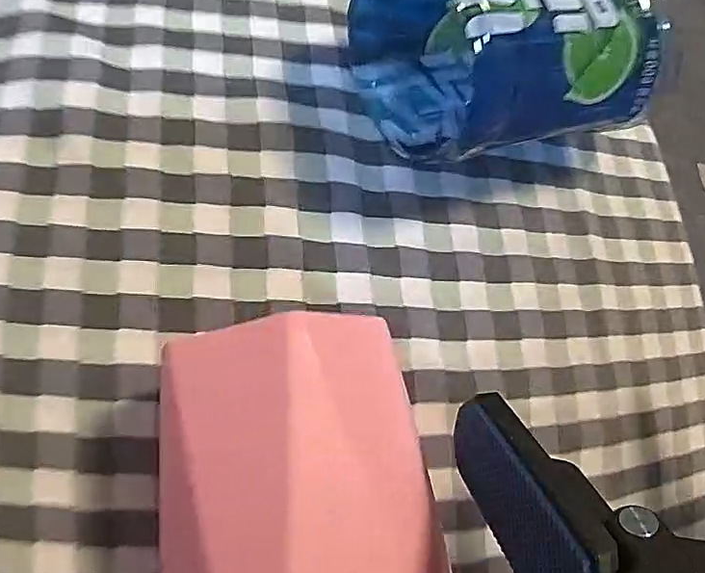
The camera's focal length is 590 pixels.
If I'm looking through this camera, how far away is pixel column 76, row 266? [centimeters]
14.5 centimetres.

Which is nearer in depth, pixel column 116, row 46 or pixel column 613, row 182?
Pixel column 116, row 46.

Let me check the distance from pixel column 116, row 46 to pixel column 138, row 152. [centimeters]
4.2 centimetres.

Measure the straight-line distance from pixel column 3, row 179 to pixel column 613, row 182. [centimeters]
22.5 centimetres.

How far into the scene is pixel column 138, row 152, counting from the camera? [centimeters]
16.1 centimetres.

distance camera pixel column 412, row 367
[centimeters]
17.0 centimetres.

Compare the depth of pixel column 361, row 221 and pixel column 3, row 179; which is closer to the camera?
Pixel column 3, row 179.

